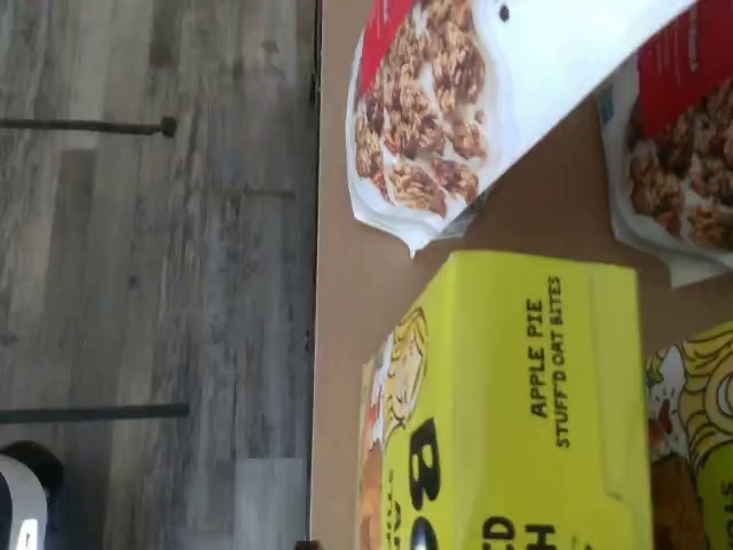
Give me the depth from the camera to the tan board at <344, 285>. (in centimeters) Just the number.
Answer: 32.6
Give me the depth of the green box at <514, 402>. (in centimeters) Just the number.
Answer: 15.9
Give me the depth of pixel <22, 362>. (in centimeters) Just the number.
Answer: 101.1
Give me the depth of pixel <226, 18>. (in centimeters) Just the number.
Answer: 124.2
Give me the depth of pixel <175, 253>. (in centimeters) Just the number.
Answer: 108.9
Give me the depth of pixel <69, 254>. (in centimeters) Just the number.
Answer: 107.1
